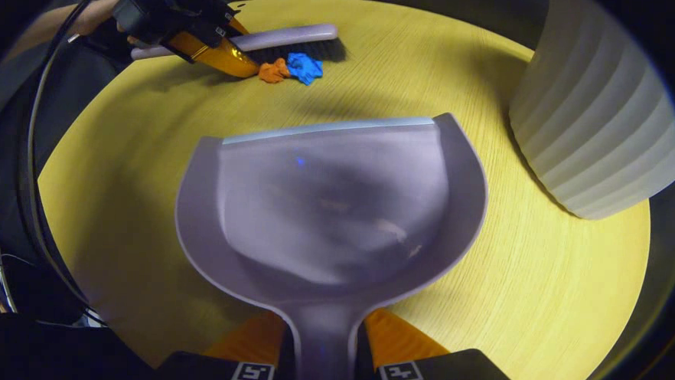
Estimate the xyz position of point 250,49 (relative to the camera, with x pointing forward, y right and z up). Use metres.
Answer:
(0.204, -0.087, 0.167)

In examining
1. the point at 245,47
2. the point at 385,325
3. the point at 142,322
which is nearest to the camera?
the point at 385,325

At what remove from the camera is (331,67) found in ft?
0.78

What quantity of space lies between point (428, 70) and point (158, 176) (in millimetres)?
309

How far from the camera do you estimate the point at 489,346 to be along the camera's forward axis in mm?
112

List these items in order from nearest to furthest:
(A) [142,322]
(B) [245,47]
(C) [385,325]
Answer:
(C) [385,325]
(A) [142,322]
(B) [245,47]

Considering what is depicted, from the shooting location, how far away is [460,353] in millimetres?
61

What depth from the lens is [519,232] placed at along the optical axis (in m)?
0.15

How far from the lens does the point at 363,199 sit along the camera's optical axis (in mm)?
155

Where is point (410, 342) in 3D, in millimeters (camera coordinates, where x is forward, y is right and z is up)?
(81, 32, -72)

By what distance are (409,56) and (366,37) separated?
0.07 metres

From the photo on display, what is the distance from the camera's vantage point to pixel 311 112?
20.8 cm

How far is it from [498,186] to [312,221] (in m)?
0.15

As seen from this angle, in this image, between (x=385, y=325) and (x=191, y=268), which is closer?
(x=385, y=325)

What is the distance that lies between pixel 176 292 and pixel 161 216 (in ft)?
0.25

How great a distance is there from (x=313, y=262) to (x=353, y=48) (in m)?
0.27

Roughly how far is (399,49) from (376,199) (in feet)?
0.75

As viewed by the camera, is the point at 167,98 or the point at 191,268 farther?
the point at 167,98

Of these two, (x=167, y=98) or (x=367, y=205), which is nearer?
(x=367, y=205)

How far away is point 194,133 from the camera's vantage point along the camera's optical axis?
21.2 centimetres

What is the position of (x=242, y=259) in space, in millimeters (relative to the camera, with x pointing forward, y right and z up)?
(143, -60, -50)

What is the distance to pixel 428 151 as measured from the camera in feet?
0.52

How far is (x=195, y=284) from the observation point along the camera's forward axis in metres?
0.15
